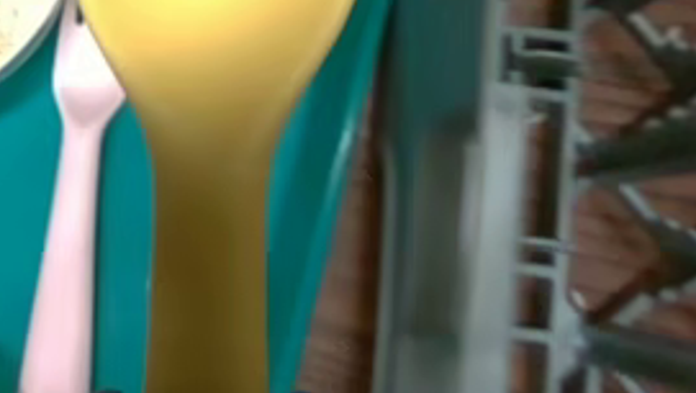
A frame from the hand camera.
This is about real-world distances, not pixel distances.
For the log: distance between the spot at pixel (414, 147) and the spot at pixel (674, 214)?
=> 0.096 m
What distance separates the spot at pixel (414, 147) from the camera?
=> 0.226 m
How much more depth does the spot at pixel (674, 214) have than the spot at pixel (265, 345)?
=> 0.182 m
Tell me how far it is between the spot at pixel (617, 73) and the spot at pixel (443, 342).
=> 0.122 m
Let me know the depth of the spot at pixel (617, 73).
=> 0.277 m
I want to know how far the spot at pixel (461, 206) is from the spot at pixel (663, 14).
=> 0.140 m
Distance of the spot at pixel (461, 206) from the lens?
=> 0.181 m
